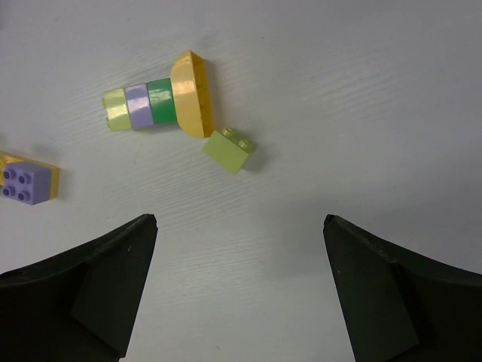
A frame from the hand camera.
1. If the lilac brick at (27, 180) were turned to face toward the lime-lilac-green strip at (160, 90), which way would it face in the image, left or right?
right
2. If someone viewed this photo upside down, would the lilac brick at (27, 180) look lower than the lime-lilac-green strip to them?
no
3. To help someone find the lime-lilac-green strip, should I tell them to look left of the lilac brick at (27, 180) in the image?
no
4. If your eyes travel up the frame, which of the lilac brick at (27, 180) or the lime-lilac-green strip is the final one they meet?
the lime-lilac-green strip
